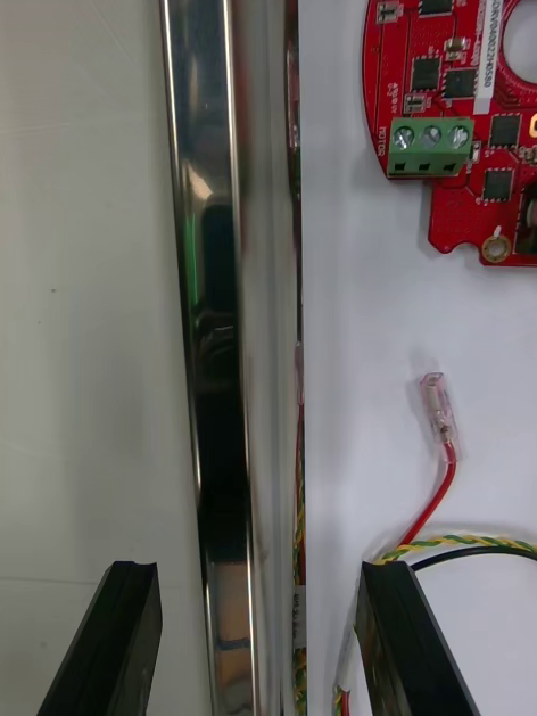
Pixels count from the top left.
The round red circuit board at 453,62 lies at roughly 9.2 cm from the camera.
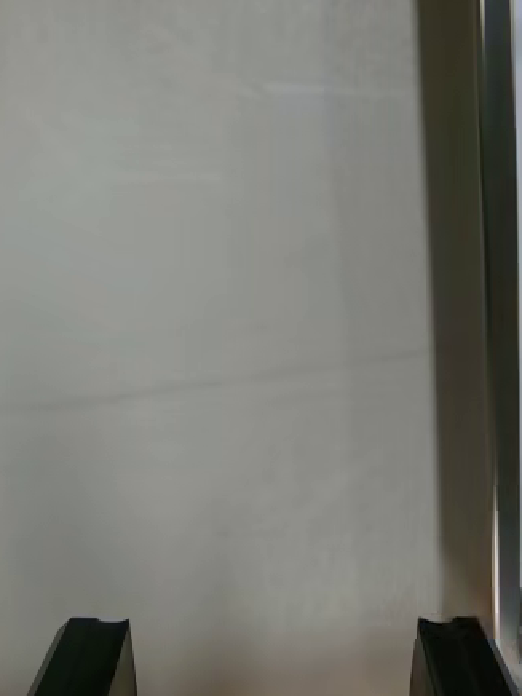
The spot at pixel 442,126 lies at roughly 21.5 cm from the camera.
